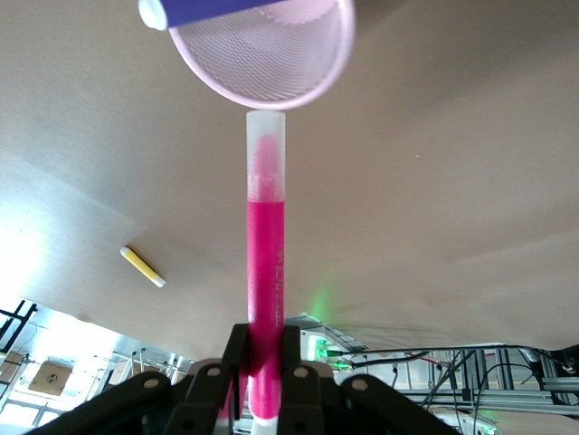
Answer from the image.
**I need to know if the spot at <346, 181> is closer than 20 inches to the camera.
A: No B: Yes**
B: Yes

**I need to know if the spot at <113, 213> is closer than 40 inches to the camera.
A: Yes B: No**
A: Yes

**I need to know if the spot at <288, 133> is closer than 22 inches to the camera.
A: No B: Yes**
B: Yes

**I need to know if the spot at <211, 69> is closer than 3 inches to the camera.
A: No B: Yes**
A: No

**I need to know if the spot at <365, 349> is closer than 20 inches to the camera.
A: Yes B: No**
B: No

